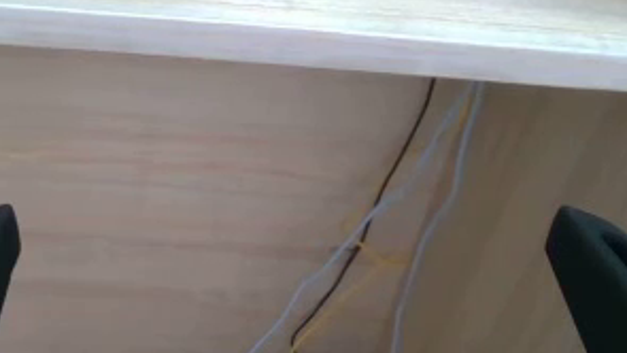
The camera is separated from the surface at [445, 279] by 36.3 inches.
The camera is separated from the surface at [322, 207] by 38.3 inches.
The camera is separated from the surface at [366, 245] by 40.4 inches.
